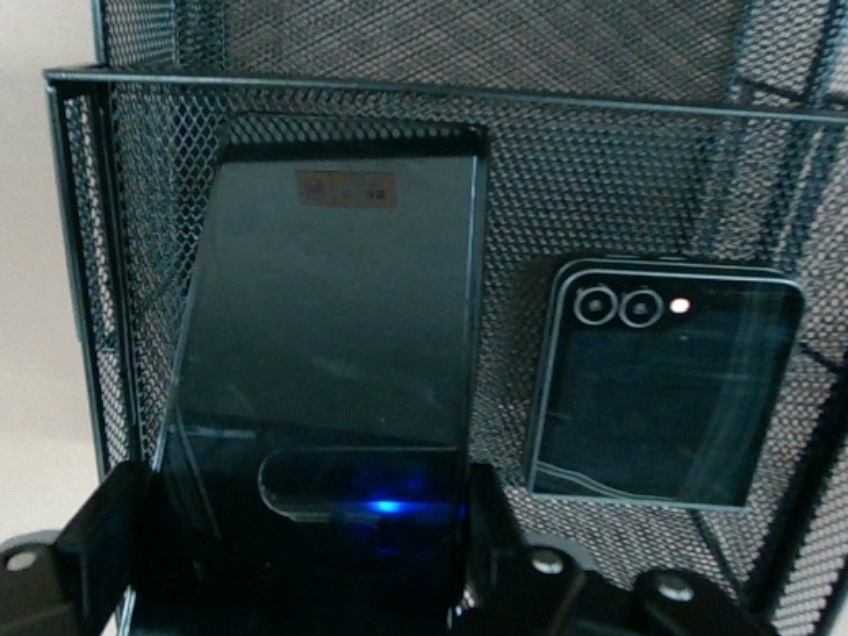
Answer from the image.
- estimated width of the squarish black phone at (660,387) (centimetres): 7.3
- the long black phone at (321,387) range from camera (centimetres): 14.5
